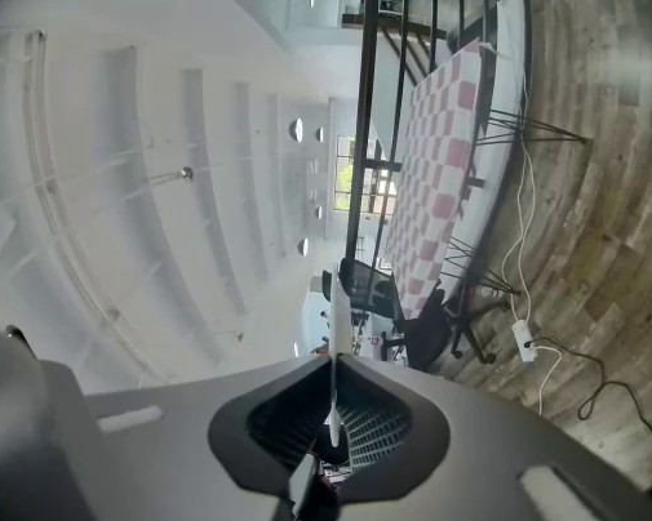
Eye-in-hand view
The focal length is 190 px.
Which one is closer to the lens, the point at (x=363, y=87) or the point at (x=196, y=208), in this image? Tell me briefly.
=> The point at (x=363, y=87).
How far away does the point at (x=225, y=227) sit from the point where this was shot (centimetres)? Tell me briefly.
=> Maybe 437 centimetres.
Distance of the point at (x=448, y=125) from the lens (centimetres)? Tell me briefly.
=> 53 centimetres or so.
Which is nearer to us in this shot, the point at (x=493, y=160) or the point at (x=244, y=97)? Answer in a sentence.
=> Pretty sure it's the point at (x=493, y=160).
